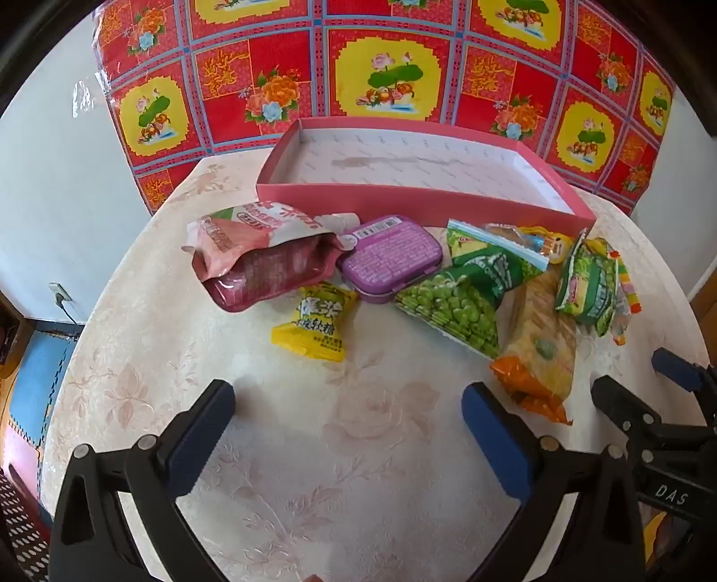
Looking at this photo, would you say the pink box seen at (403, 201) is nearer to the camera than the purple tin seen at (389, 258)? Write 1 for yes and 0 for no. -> 0
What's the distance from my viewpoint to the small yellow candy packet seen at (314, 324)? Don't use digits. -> one hundred thirteen millimetres
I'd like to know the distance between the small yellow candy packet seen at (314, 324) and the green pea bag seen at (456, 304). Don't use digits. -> sixty-two millimetres
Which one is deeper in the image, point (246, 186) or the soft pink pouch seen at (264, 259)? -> point (246, 186)
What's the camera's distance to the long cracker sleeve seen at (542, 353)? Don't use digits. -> ninety-four millimetres
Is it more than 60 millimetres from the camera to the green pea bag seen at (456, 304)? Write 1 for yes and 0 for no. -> 1
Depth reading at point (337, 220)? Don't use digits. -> one hundred fifty-eight millimetres
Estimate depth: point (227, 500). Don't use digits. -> eighty-two millimetres
